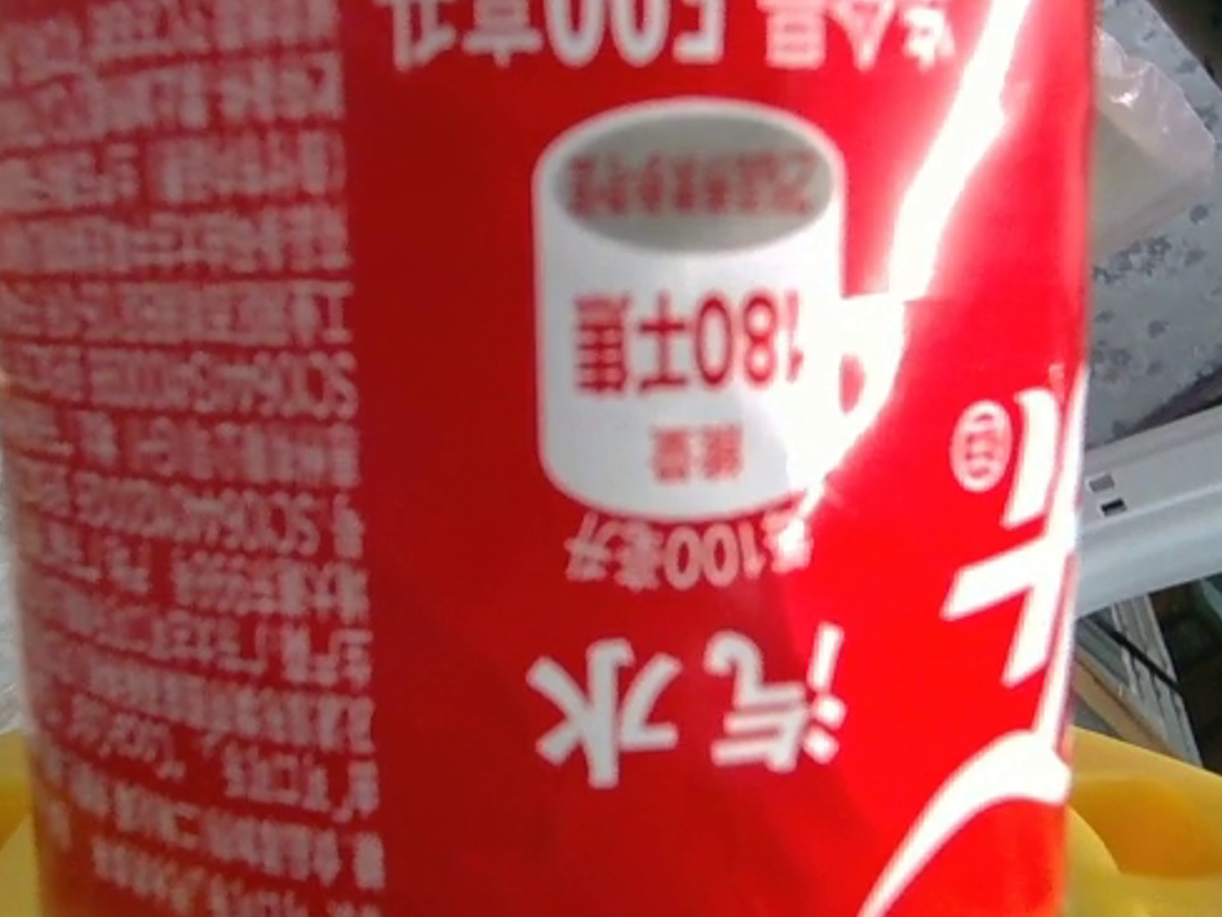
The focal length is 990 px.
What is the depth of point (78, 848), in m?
0.054
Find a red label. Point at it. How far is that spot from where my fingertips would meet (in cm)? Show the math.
Where the fingertips would meet: pixel (549, 742), depth ~ 9.3 cm
Red label: pixel (537, 221), depth ~ 4.4 cm
Forward = object depth - fingertip depth = 4.4 - 9.3 = -4.9 cm
Right of the fingertips ~ -0.1 cm
Down from the fingertips ~ -4.2 cm
Distance = sqrt(forward**2 + right**2 + down**2) = sqrt((-4.9)**2 + (-0.1)**2 + (-4.2)**2) = 6.5 cm
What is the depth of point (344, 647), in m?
0.045
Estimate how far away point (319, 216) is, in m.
0.045
